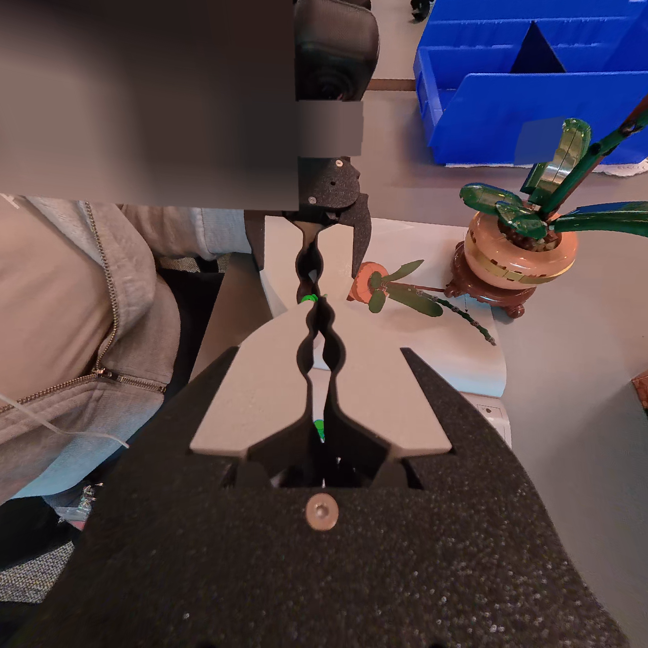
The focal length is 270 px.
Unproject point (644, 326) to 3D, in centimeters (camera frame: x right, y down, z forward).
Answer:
(29.9, 0.2, 25.4)

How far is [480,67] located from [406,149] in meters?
0.189

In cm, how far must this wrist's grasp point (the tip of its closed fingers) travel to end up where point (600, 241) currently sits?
35.6

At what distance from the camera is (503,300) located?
244 mm

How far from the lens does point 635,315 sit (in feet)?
0.850

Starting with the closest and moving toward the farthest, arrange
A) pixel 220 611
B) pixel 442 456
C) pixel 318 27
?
pixel 220 611
pixel 442 456
pixel 318 27

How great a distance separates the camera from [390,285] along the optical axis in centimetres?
28.4

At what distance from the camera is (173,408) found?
0.239 ft

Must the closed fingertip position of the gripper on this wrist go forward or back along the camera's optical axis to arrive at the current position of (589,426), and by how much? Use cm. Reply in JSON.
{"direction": "forward", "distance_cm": 7.2}

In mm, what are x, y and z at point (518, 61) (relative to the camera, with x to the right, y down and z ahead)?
(287, -388, 402)

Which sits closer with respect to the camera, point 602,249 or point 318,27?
point 318,27

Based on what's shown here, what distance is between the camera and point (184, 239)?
0.301 m

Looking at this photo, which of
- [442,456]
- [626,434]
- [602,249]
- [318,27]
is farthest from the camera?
[602,249]

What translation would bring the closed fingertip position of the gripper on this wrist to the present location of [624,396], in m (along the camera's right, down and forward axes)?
(0.250, 0.071, 0.082)

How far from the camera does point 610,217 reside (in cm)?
16.4

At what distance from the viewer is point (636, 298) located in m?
0.267

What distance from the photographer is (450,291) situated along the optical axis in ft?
0.861

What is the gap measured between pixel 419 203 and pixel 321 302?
28.6 cm

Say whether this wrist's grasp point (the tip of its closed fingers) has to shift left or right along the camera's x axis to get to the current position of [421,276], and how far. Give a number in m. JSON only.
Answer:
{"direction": "right", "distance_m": 0.105}

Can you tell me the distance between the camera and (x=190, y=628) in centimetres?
3.8

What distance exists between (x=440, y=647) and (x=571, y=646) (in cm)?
1.7

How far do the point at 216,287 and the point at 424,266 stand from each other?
1.027ft

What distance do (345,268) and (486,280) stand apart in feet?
0.440

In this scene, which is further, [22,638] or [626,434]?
[626,434]

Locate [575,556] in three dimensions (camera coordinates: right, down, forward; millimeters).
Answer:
(165, 153, 179)

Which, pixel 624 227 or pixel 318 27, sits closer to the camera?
pixel 318 27

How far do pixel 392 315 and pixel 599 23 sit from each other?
1.707 ft
